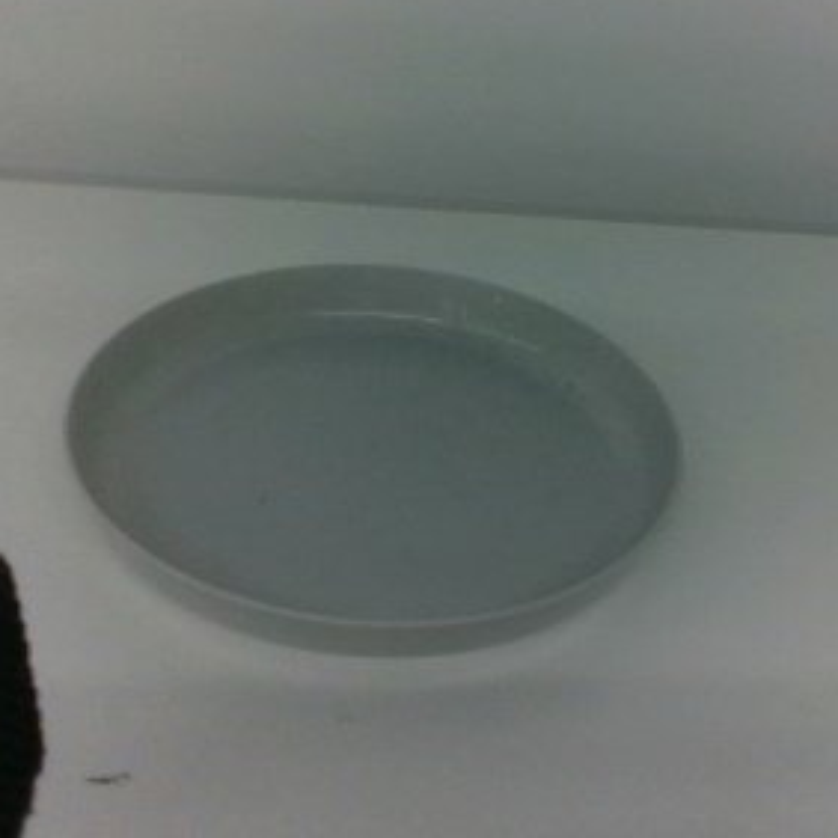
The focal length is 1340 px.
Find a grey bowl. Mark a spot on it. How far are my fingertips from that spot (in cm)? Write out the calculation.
Where the fingertips would meet: pixel (577, 672), depth ≈ 11.9 cm
Grey bowl: pixel (378, 450), depth ≈ 43.2 cm
Forward = object depth - fingertip depth = 43.2 - 11.9 = 31.3 cm
Right of the fingertips ≈ -4.5 cm
Down from the fingertips ≈ 1.3 cm
Straight-line distance = √(forward² + right² + down²) = √(31.3² + (-4.5)² + 1.3²) = 31.6 cm
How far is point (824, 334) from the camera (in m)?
0.54
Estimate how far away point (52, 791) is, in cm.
30.6
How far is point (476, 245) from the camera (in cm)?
56.9
